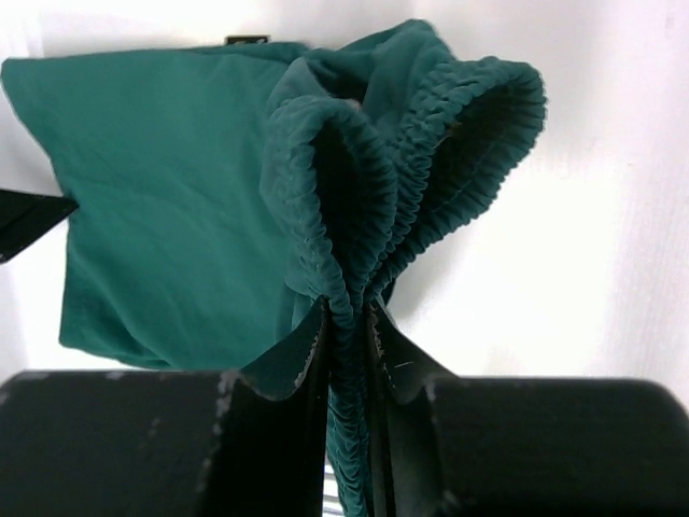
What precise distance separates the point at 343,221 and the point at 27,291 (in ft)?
1.620

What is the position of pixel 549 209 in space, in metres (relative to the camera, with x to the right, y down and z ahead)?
(0.171, -0.042, 0.348)

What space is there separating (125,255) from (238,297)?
0.129 m

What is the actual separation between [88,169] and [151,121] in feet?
0.300

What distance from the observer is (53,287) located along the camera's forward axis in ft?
1.554

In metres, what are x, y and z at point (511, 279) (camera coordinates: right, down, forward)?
(0.148, 0.018, 0.369)

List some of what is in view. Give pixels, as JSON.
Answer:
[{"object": "gathered elastic waistband", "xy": [350, 312]}]

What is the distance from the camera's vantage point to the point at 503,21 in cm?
32.4

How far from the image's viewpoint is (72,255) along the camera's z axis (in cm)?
42.1

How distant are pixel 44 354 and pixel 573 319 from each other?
0.580 m

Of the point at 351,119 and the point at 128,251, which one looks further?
the point at 128,251

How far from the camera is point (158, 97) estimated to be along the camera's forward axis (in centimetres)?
37.1

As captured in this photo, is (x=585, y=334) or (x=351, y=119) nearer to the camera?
(x=351, y=119)

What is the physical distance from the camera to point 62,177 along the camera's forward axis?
16.61 inches

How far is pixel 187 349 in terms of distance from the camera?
0.421m

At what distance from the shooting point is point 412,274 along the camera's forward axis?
0.388 m

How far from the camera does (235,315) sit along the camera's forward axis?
1.347 ft
